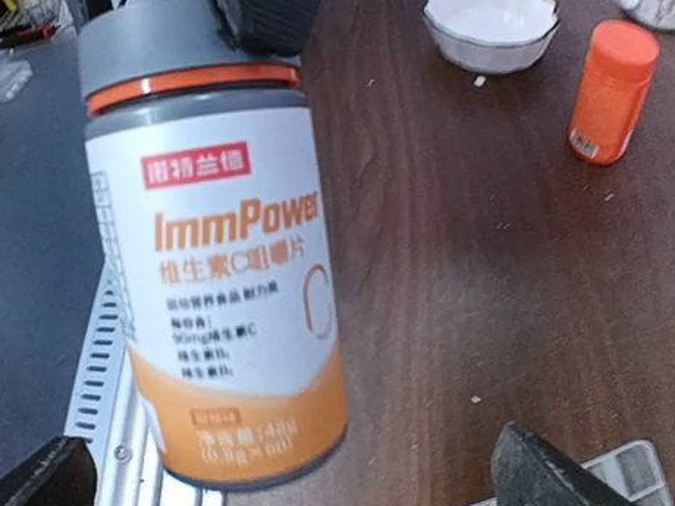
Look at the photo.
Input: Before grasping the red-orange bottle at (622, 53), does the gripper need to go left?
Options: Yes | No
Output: No
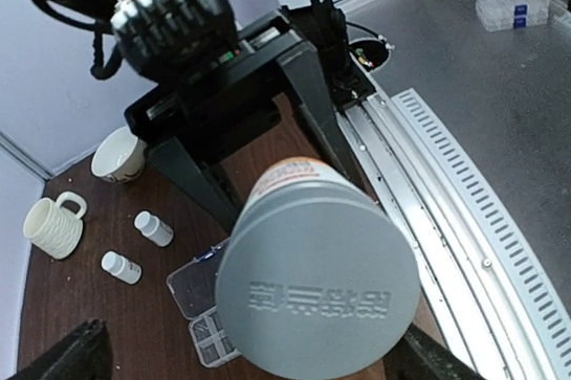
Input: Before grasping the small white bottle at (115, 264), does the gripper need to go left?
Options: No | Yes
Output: Yes
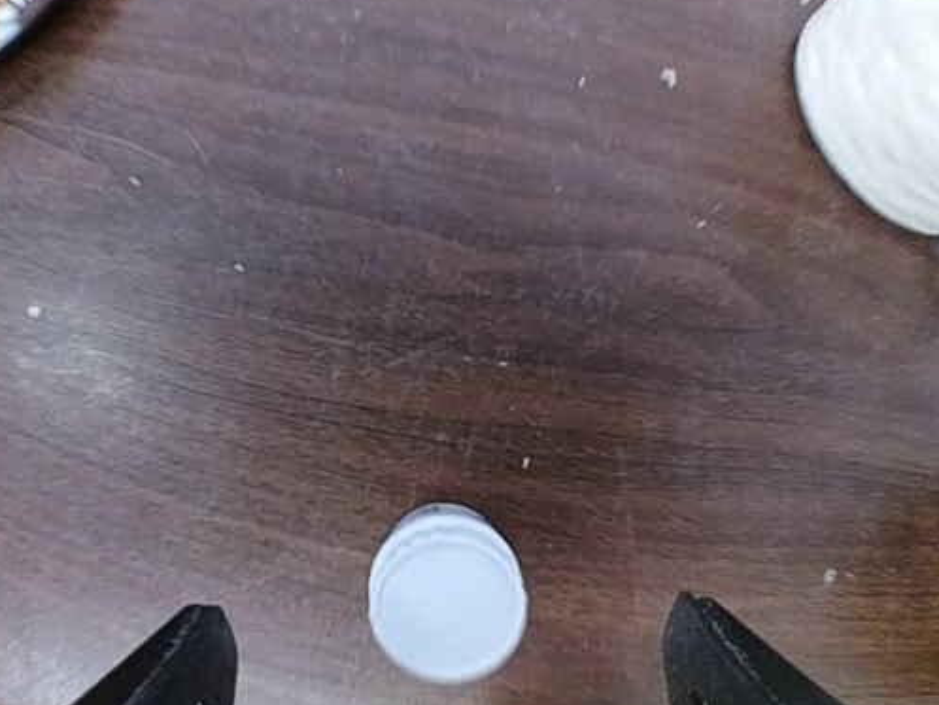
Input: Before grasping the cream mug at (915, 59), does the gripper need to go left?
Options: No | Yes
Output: No
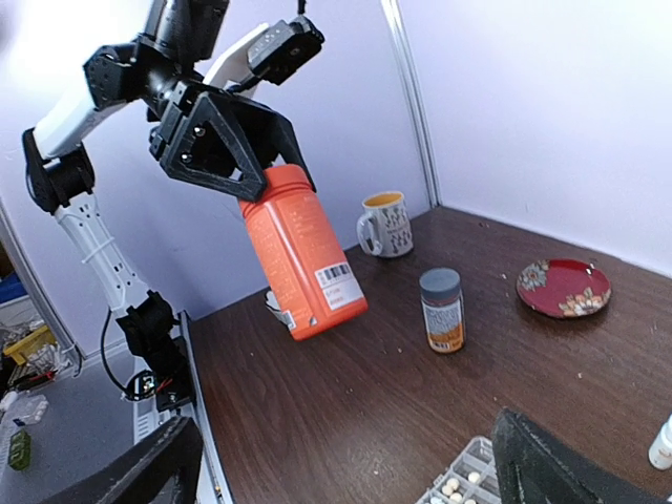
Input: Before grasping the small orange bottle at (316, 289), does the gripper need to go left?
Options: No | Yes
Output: Yes
